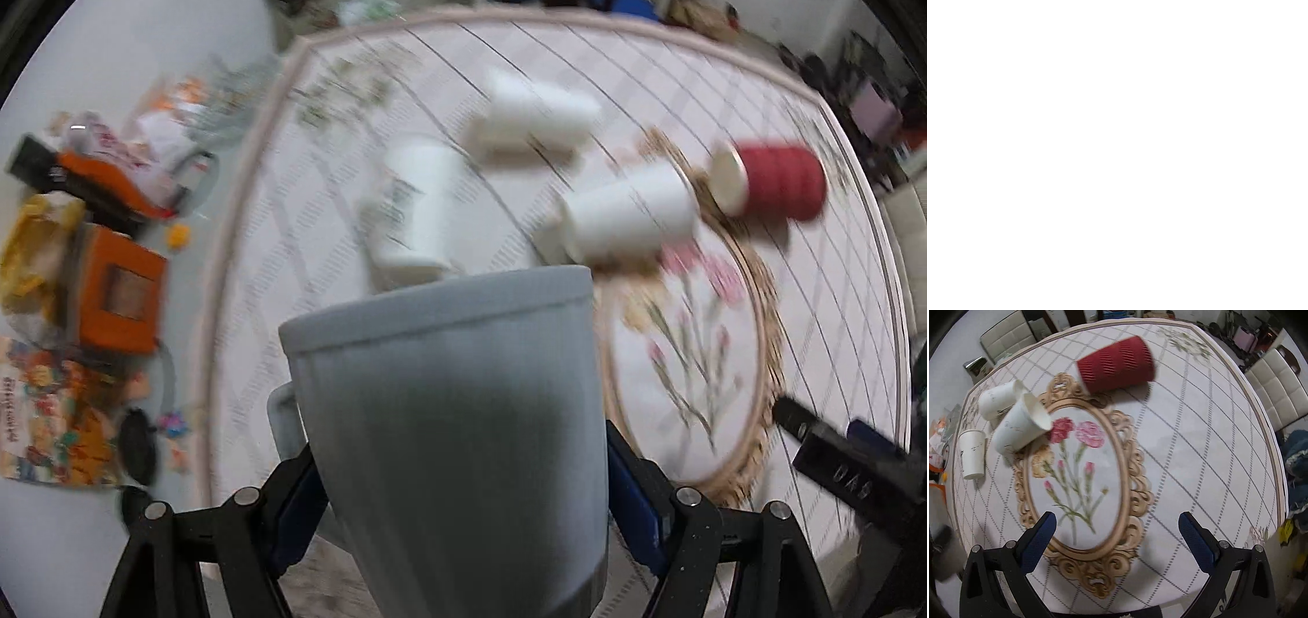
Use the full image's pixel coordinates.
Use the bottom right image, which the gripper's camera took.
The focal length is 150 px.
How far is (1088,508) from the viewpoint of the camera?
188 millimetres

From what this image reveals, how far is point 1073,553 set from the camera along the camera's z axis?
0.179m

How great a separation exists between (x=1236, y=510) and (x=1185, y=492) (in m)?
0.109

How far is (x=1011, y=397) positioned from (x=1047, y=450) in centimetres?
12.9

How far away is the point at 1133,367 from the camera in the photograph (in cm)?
15.7

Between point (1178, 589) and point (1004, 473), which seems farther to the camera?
point (1004, 473)

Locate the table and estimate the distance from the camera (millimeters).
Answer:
(1201, 457), 191 millimeters

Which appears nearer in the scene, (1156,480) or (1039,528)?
(1039,528)

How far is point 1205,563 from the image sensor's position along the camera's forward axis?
6.1 centimetres

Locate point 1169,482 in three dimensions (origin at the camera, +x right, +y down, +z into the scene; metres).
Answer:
(0.071, 0.016, 0.188)

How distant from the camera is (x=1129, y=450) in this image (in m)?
0.197

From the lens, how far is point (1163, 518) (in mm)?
181

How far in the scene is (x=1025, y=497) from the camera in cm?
19.4

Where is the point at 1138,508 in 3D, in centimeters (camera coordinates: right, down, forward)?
(2.7, 4.9, 18.5)

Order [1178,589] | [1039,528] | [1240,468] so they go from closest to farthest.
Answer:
1. [1039,528]
2. [1178,589]
3. [1240,468]

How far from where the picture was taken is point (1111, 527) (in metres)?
0.183

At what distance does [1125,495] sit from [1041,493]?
122 mm

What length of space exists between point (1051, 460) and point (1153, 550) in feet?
0.640
